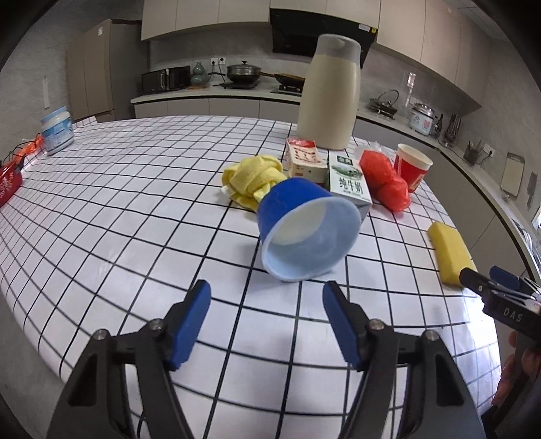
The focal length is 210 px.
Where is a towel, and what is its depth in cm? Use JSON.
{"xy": [249, 180], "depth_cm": 21.1}
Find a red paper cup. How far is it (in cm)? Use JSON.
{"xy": [412, 163], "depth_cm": 25.6}
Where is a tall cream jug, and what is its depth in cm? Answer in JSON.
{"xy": [329, 101], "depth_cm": 32.6}
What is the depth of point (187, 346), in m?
0.077
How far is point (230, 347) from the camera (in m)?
0.127
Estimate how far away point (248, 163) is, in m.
0.209
